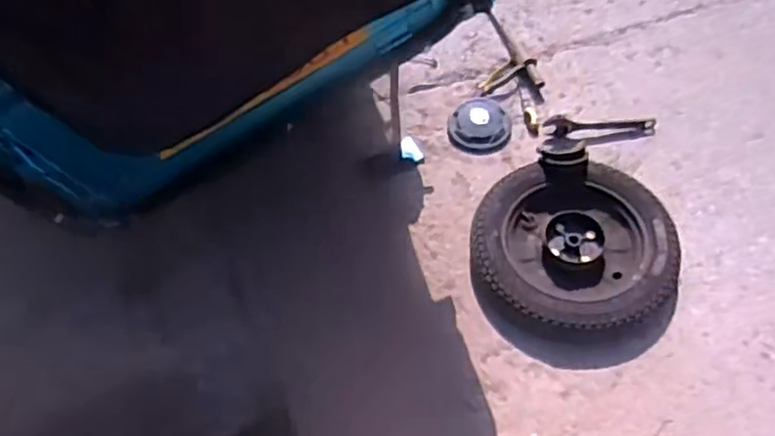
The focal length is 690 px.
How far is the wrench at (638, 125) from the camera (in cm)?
181.5
